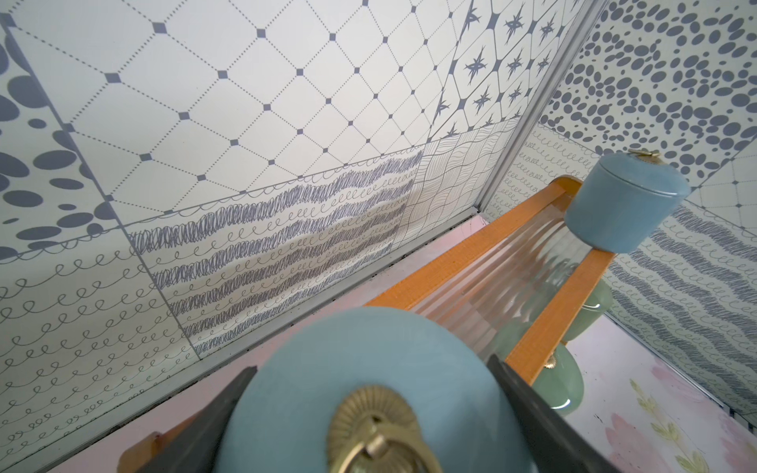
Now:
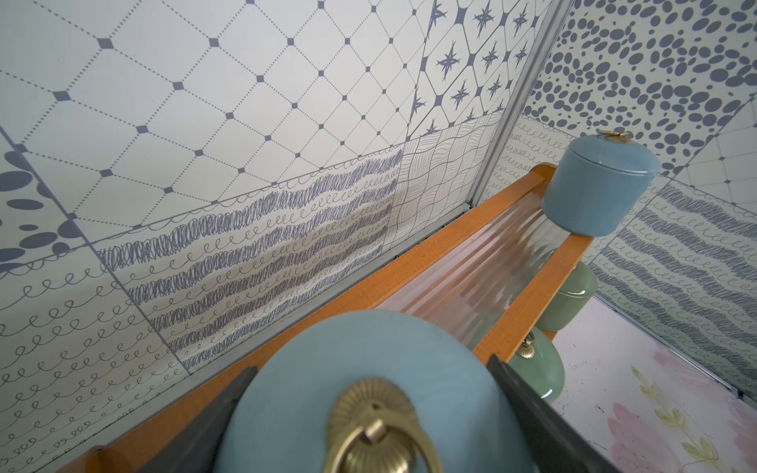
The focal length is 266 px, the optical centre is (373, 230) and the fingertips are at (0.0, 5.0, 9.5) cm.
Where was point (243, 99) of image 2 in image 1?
[281, 91]
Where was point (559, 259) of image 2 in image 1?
[583, 273]
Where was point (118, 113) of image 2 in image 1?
[164, 98]
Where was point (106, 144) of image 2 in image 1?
[149, 128]
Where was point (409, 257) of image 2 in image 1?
[440, 262]
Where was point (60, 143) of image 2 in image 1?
[107, 124]
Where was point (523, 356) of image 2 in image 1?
[545, 366]
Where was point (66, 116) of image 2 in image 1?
[114, 98]
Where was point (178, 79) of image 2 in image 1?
[223, 68]
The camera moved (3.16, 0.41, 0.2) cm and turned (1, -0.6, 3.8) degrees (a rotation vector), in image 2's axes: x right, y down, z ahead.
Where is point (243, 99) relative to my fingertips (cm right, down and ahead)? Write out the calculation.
Same point in image 1: (281, 91)
Lens distortion: small
With the camera's turn undone = (281, 91) rotated by (-1, 0.6, -3.8) degrees = (276, 104)
Shift in x = 276 - 243 = 33 px
Pixels from centre = 276 - 373 = -97 px
Depth = (focal length · move right - pixels from centre · move ahead) / shift = (266 · 3.16 - (-97) · 0.2) / 33 = (840.56 - (-19.4)) / 33 = 859.96 / 33 = 26.1 cm
Right of the camera ≈ -12.7 cm
Down from the camera ≈ -12.0 cm
From the fingertips = (right, down, depth) - fingertips = (-12.7, -12.0, 26.1) - (0.0, 5.0, 9.5) = (-12.7, -17.0, 16.6) cm
Is that point where the fingertips would close? no
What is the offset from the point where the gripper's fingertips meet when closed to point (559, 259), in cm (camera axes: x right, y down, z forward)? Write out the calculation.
Same point in image 1: (583, 273)
Lens distortion: small
With the camera's turn undone = (583, 273) rotated by (-1, 0.6, -3.8) degrees = (591, 264)
Shift in x = 591 - 559 = 32 px
Pixels from centre = 591 - 373 = 218 px
Depth = (focal length · move right - pixels from centre · move ahead) / shift = (266 · 3.16 - 218 · 0.2) / 32 = (840.56 - 43.6) / 32 = 796.96 / 32 = 24.9 cm
Right of the camera = (x - centre x) · depth / focal length = (559 - 373) · 24.9 / 266 = 17.4 cm
Down from the camera = (y - centre y) · depth / focal length = (259 - 230) · 24.9 / 266 = 2.7 cm
From the fingertips = (right, down, depth) - fingertips = (17.4, 2.7, 24.9) - (0.0, 5.0, 9.5) = (17.4, -2.3, 15.4) cm
Is that point where the fingertips would close? no
